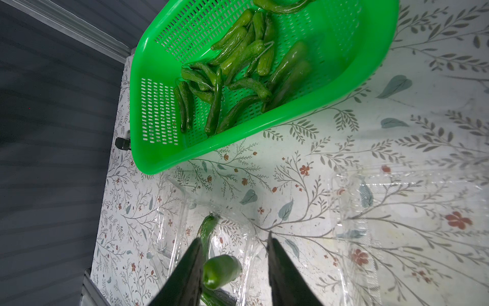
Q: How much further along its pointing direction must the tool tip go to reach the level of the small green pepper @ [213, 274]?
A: 4.3 centimeters
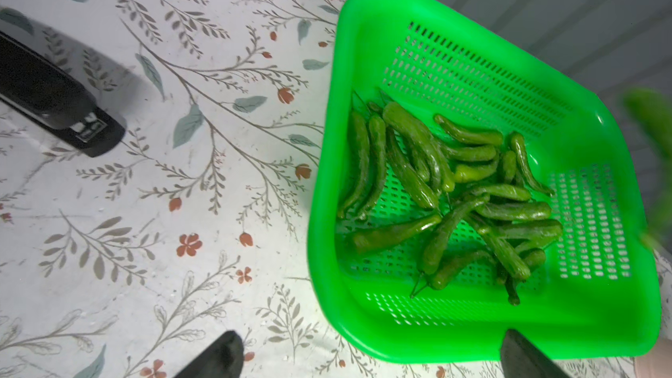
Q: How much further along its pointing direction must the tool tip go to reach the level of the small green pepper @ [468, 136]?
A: 25.5 centimeters
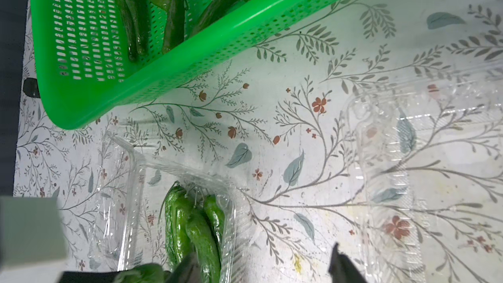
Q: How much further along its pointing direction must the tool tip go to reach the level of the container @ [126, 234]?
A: 19.0 centimeters
